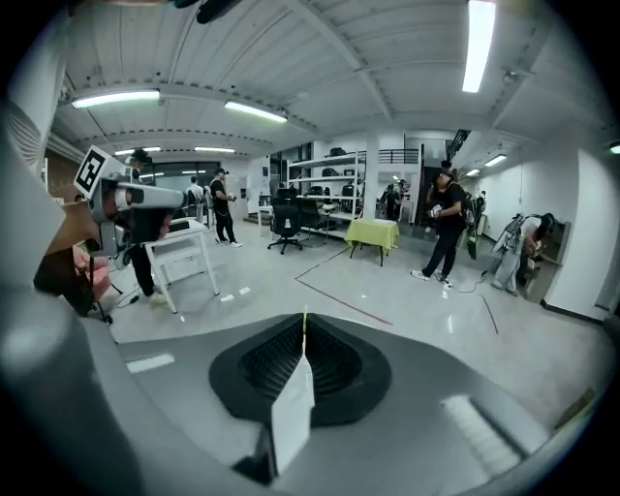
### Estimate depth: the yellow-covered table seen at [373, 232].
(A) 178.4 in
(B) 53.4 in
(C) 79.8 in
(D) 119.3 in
(C)

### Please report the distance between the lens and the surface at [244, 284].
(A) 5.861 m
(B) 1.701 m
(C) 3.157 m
(B)

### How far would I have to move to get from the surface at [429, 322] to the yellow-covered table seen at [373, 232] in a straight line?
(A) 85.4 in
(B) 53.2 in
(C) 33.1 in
(B)

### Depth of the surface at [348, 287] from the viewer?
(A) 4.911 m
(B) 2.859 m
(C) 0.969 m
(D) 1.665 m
(D)

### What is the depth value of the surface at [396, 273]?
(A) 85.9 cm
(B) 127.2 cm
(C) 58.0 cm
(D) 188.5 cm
(D)

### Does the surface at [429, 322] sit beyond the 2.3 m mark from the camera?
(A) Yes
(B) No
(B)

